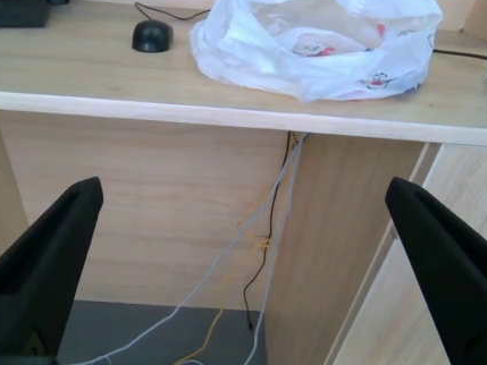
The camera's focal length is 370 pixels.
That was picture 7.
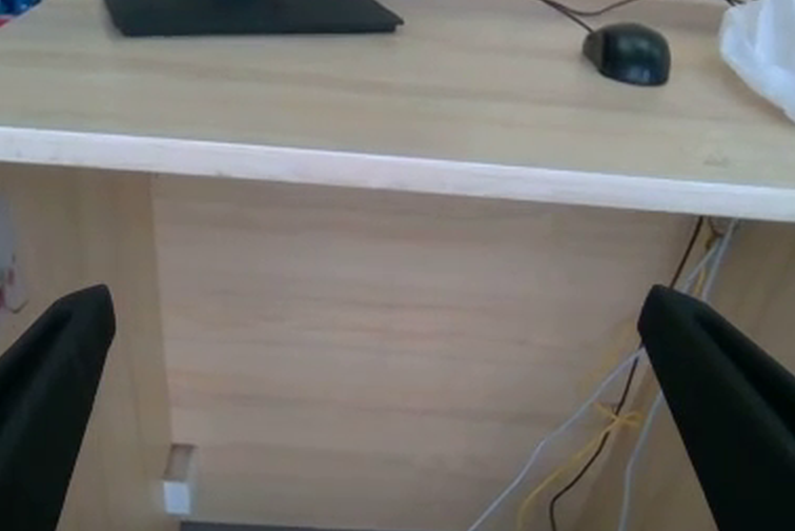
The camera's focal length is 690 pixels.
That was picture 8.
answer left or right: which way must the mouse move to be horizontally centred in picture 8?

left

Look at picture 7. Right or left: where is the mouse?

left

